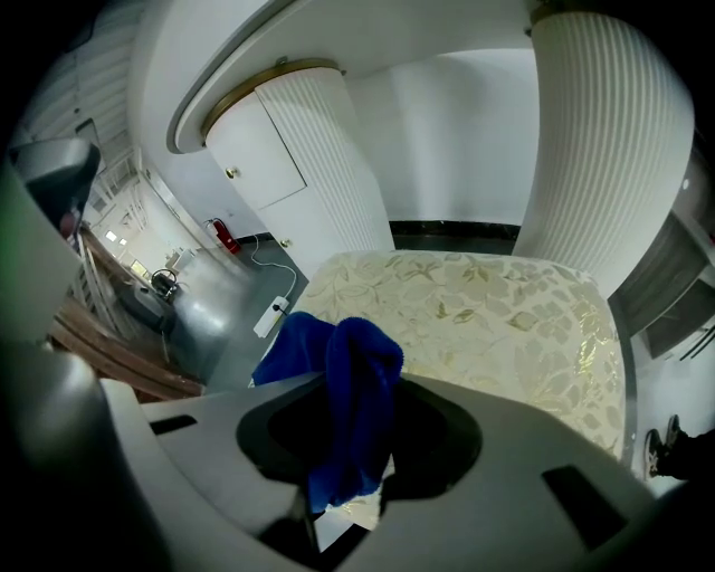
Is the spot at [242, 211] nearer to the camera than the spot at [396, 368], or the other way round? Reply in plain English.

It looks like the spot at [396, 368] is nearer.

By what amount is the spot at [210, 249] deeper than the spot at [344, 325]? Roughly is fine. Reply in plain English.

2098 mm farther.

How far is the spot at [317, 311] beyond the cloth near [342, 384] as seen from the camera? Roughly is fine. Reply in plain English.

81 mm more distance.

